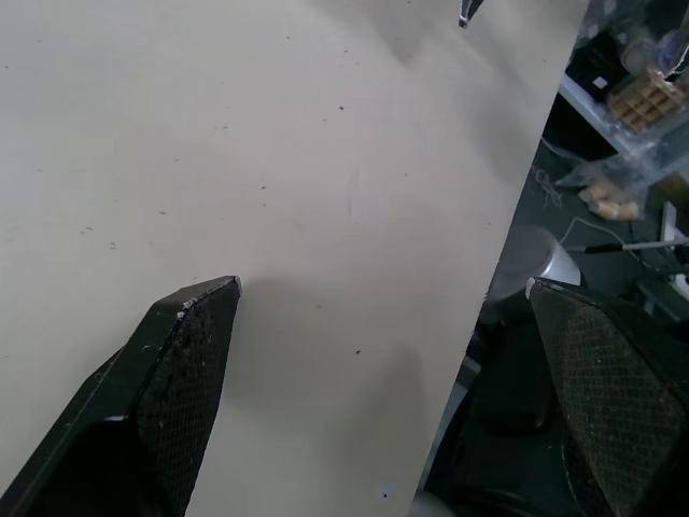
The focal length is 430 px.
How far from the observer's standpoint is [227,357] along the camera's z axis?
91 millimetres

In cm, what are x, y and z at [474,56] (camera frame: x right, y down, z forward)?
(5.9, -9.4, 19.4)

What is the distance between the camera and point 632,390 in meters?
0.065

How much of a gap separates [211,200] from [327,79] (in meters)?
0.065

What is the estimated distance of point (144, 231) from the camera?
0.098m

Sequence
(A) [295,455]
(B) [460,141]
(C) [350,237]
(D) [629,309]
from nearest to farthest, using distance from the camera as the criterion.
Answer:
1. (D) [629,309]
2. (A) [295,455]
3. (C) [350,237]
4. (B) [460,141]

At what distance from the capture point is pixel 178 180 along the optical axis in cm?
10.5

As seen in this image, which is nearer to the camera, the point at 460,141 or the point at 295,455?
the point at 295,455

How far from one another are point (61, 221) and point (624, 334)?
0.363 feet

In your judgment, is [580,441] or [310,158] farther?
[310,158]

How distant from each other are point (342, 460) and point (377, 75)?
13.0cm

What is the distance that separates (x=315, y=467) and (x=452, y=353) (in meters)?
0.052

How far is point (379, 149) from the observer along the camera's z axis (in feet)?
0.464

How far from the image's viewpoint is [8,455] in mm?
73

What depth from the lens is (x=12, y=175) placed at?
91 mm

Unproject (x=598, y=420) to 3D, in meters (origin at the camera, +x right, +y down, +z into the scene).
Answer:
(0.045, 0.028, 0.074)

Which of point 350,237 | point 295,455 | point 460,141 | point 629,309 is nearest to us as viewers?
point 629,309

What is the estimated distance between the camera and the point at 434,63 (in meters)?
0.177

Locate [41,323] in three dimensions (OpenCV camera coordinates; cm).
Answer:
(-6.1, 1.3, 8.4)

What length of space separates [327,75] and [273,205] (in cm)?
5.8

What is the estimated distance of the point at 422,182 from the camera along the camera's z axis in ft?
0.473

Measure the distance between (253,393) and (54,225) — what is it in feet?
0.184

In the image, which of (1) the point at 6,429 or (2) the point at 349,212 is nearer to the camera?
(1) the point at 6,429
